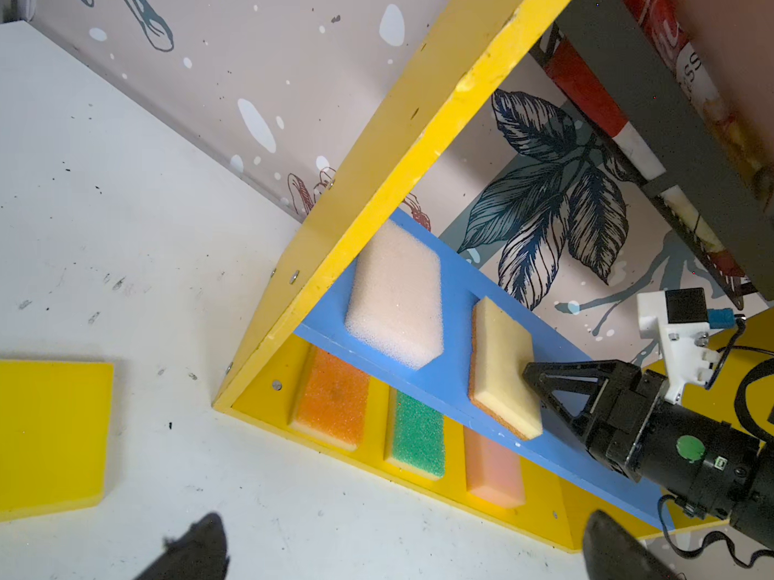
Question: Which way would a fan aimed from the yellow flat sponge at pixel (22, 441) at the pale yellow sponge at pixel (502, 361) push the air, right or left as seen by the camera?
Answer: right

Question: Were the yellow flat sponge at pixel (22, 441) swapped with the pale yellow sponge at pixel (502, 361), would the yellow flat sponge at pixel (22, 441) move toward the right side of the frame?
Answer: yes

